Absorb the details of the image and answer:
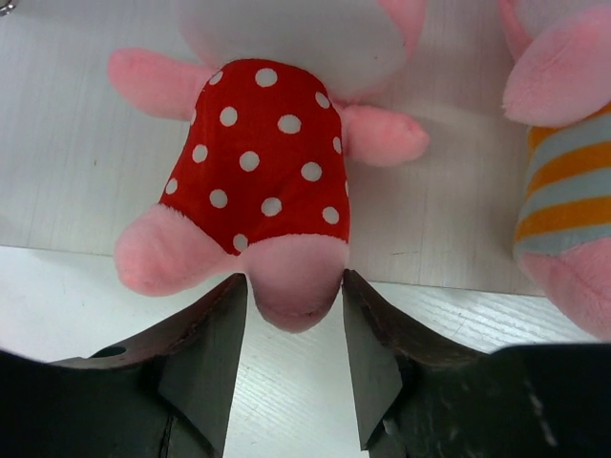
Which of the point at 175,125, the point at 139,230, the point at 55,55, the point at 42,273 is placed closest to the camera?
the point at 139,230

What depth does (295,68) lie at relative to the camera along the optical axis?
13.7cm

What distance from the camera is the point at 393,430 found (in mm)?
67

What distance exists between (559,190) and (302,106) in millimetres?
94

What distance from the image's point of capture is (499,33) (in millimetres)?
194

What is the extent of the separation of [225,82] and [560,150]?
0.396ft

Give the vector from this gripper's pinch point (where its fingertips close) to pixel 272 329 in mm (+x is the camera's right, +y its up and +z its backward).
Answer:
(-19, -49, -112)

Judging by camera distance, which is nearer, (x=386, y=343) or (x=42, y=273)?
(x=386, y=343)

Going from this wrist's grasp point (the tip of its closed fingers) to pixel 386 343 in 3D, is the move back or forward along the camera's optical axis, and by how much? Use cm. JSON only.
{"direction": "back", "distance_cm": 7.1}

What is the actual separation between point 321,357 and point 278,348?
0.099 feet

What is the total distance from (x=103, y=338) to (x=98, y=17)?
22.9 centimetres

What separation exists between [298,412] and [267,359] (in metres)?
0.040

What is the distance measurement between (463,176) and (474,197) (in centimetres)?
1.2

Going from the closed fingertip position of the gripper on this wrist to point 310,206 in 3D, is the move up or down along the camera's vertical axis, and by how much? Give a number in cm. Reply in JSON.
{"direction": "up", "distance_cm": 2.8}

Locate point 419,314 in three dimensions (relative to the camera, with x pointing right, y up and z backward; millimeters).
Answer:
(72, -53, -243)

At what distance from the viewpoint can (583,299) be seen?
0.371 feet

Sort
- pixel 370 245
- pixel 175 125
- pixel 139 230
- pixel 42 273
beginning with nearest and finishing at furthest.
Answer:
pixel 139 230 → pixel 370 245 → pixel 175 125 → pixel 42 273

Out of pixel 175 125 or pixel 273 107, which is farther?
pixel 175 125

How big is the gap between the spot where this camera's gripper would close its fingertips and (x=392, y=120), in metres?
0.079

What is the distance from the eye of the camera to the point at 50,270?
306 millimetres

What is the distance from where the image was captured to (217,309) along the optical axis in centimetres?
10.3

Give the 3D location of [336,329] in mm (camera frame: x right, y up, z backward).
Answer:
(19, -65, -252)

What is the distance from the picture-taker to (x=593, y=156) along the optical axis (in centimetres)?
11.9

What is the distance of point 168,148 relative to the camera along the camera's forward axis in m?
0.226

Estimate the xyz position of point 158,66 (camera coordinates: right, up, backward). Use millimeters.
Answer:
(-58, 64, -145)

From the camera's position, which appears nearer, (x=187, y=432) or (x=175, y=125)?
(x=187, y=432)

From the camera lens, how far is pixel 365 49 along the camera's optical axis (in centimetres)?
13.5
